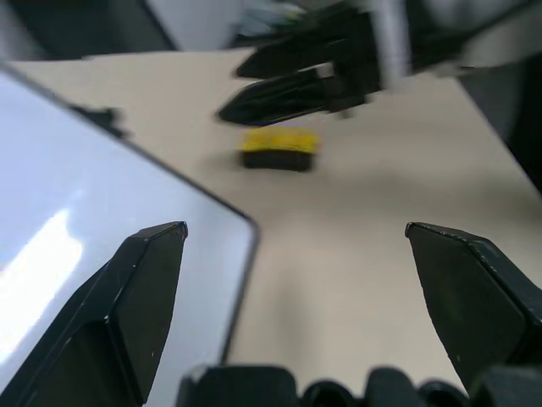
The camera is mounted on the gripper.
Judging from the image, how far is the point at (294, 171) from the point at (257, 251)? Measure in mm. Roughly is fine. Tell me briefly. About 109 millimetres, straight-line.
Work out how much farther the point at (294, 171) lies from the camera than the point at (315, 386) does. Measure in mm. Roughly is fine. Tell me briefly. It's 286 millimetres deeper.
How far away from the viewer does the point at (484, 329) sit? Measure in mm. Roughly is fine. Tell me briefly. 68 millimetres from the camera.
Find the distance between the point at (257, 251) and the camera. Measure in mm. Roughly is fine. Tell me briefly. Somewhere near 271 millimetres.
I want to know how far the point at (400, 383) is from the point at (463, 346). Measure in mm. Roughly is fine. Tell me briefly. Approximately 27 millimetres.
